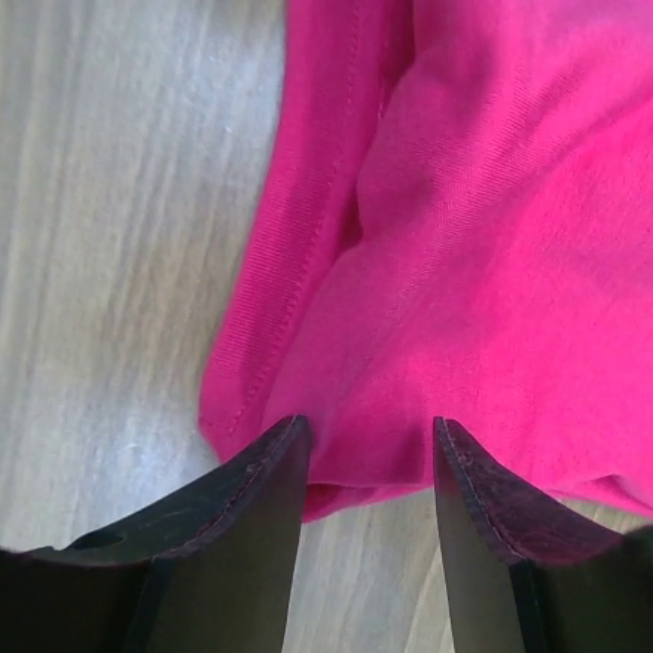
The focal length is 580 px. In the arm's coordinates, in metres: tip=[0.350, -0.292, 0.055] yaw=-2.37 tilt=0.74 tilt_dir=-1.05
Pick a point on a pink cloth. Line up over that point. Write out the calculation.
Pink cloth: at (561, 226)
Spot straight below the gripper: (363, 418)
Gap right in the picture ≈ 0.054 m
Gap up in the picture ≈ 0.051 m
Picture right, in the arm's axes = (cos(yaw), sin(yaw)) = (cos(-2.37), sin(-2.37)) = (-0.717, -0.697)
Picture up, in the arm's axes = (-sin(yaw), cos(yaw)) = (0.697, -0.717)
Move = gap right × picture right + gap up × picture up = 0.054 × (-0.717, -0.697) + 0.051 × (0.697, -0.717) = (-0.003, -0.074) m
New position = tip + move = (0.350, -0.292) + (-0.003, -0.074) = (0.347, -0.366) m
Length of the move = √((-0.003)² + (-0.074)²) = 0.074 m
Lined up before the move (within 0.02 m)? 0.074 ≥ 0.02, so no
